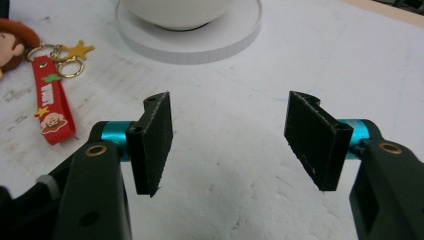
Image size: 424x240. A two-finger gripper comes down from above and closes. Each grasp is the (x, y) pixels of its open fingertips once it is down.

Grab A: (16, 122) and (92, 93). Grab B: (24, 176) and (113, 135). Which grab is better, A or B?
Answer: A

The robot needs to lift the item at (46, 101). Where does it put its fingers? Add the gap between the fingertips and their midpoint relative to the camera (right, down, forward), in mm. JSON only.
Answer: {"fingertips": [[27, 105], [77, 87]], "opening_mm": 40, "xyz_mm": [-135, -20, 185]}

